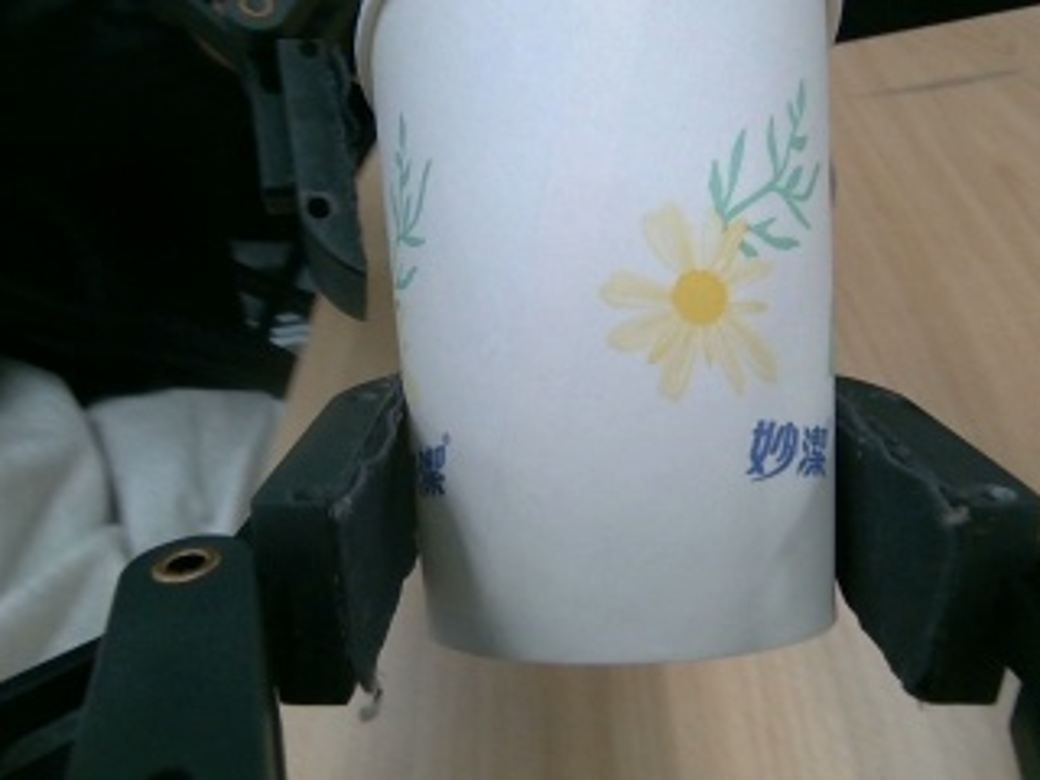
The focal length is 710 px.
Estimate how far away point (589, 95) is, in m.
0.07
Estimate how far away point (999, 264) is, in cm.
29.5
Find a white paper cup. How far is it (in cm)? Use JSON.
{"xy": [606, 128], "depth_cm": 7.1}
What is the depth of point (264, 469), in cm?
29.9
